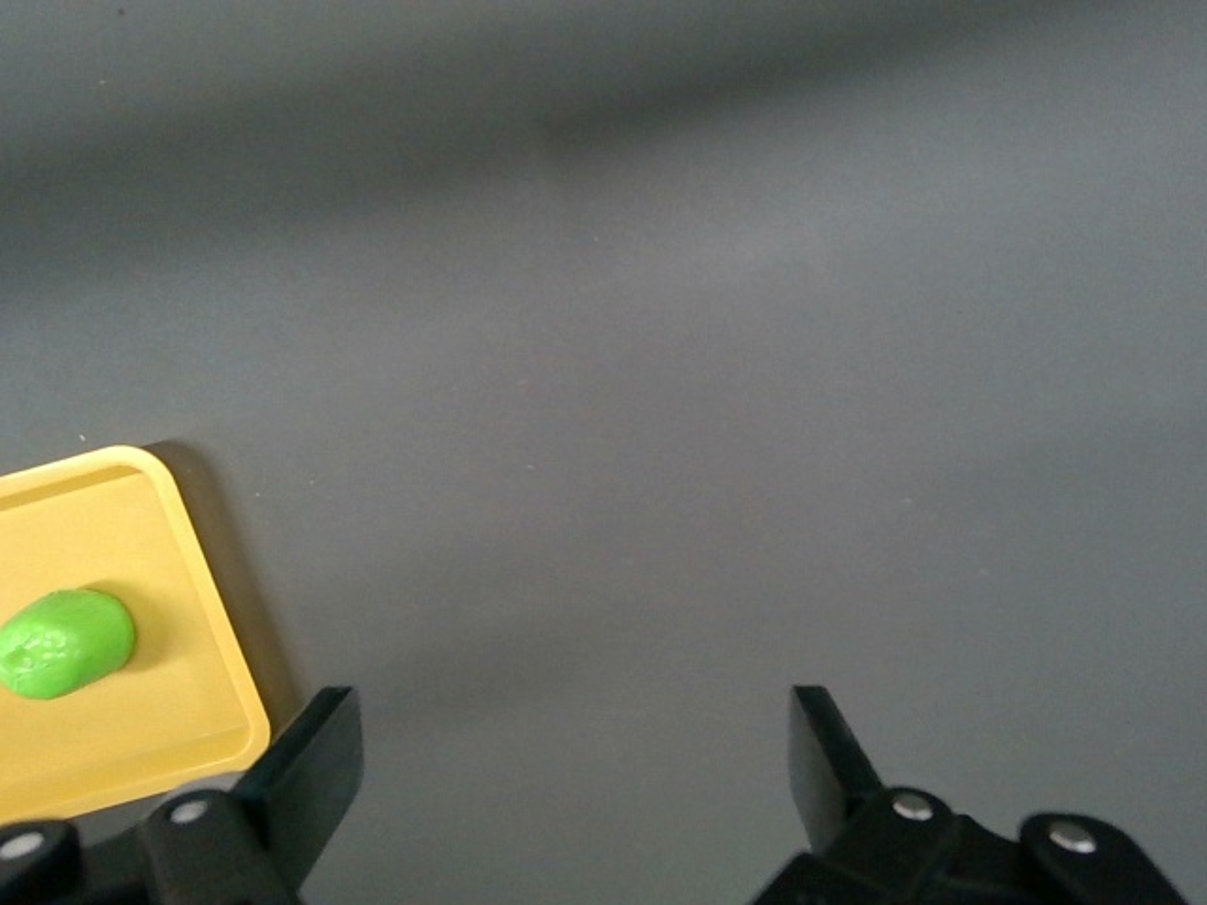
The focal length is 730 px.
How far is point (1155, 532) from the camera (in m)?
0.574
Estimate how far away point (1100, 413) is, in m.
0.557
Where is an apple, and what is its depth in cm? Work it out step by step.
Position in the image: (66, 645)
Opposite edges: (40, 600), (82, 685)
Span in the image = √((82 - 40)² + (685 - 600)²) = 95 px
Real span ≈ 6.8 cm
Depth = focal length · real span / span in the image = 730 · 6.8 / 95 = 52.3 cm
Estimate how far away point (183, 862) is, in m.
0.096
